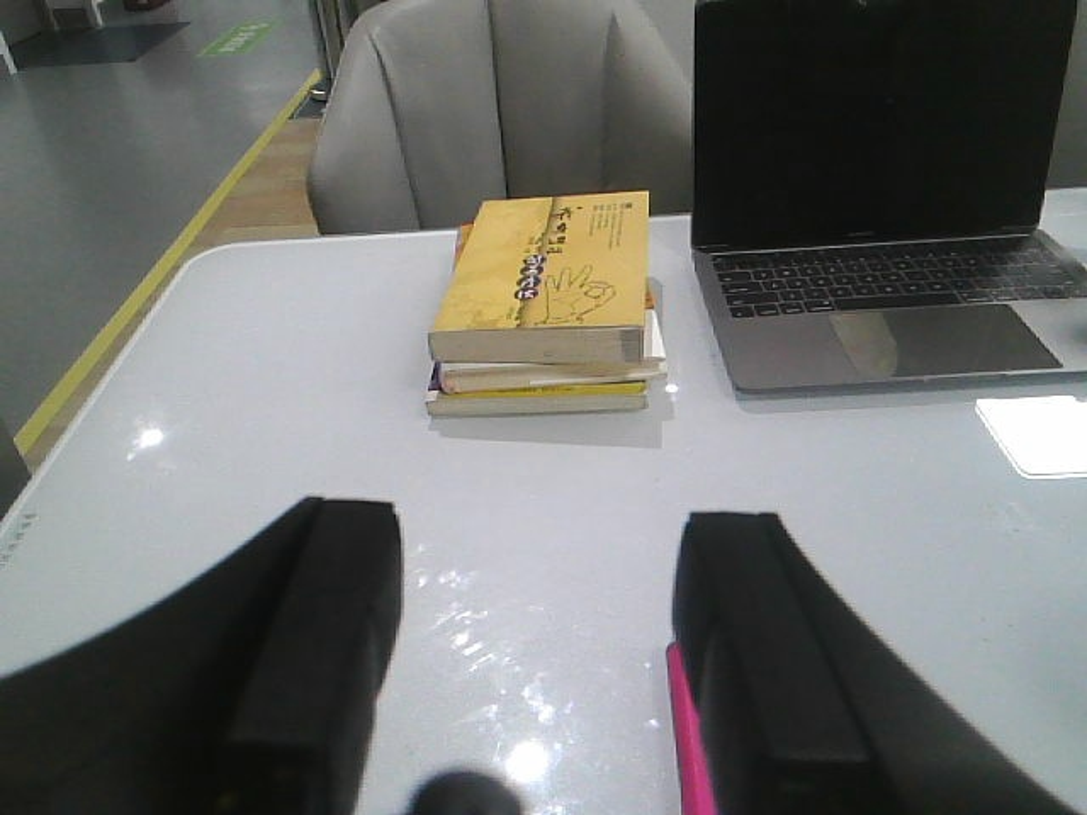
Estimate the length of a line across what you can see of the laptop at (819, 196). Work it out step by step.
Physical size ≈ 29.8 cm
Edges: (695, 196), (1043, 196)
Size in the image = 1043 - 695 = 348 px
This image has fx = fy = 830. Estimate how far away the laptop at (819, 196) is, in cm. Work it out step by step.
Depth = focal length · physical size / size in the image = 830 · 29.8 / 348 = 71.1 cm
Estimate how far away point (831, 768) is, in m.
0.070
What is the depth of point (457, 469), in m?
0.540
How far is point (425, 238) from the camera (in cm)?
81.7
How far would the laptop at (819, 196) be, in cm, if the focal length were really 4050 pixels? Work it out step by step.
Depth = focal length · physical size / size in the image = 4050 · 29.8 / 348 = 346.8 cm
